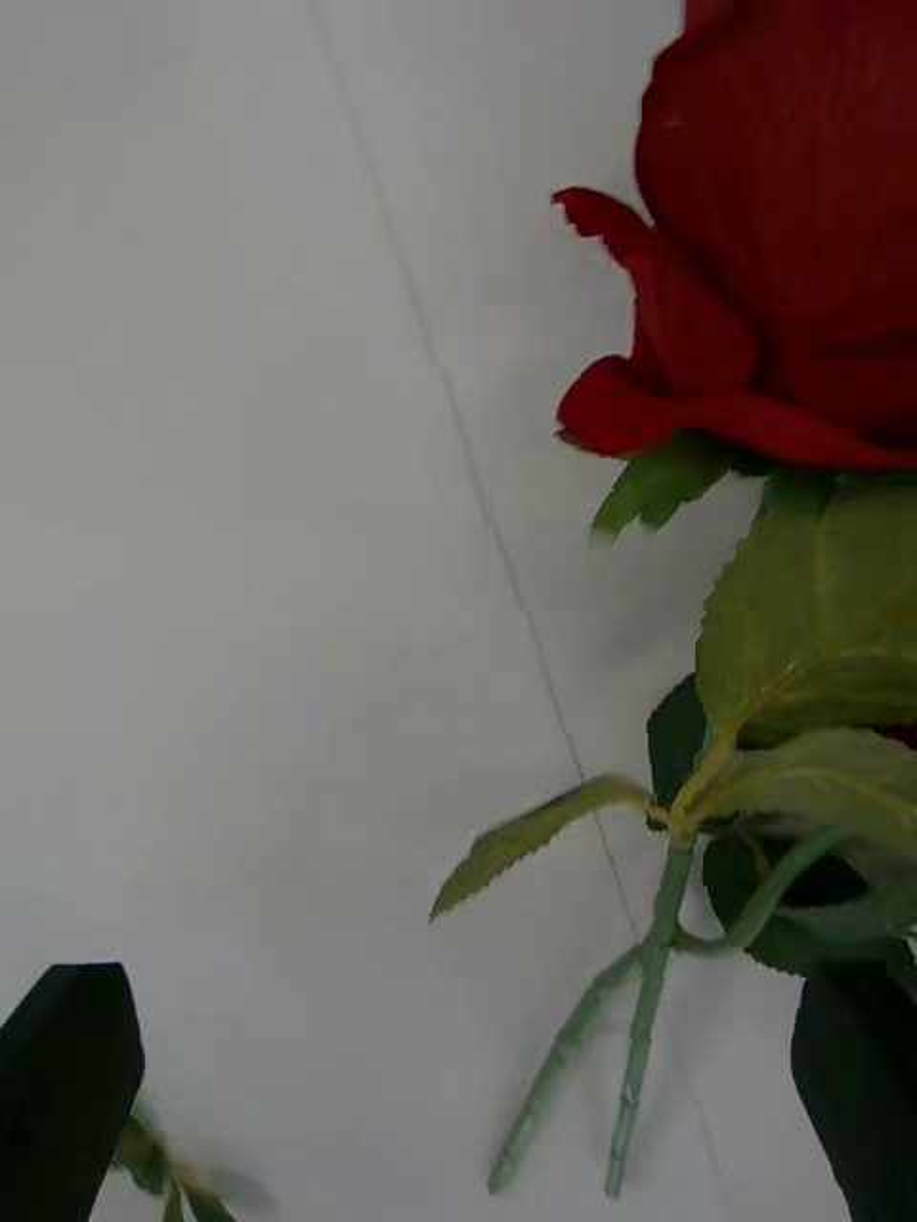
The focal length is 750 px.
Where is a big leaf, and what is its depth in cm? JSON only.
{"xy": [812, 613], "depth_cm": 10.8}
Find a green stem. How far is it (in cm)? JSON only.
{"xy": [763, 905], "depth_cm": 16.2}
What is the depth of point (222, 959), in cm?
31.4
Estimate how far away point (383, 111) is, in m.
0.168
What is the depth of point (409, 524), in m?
0.202
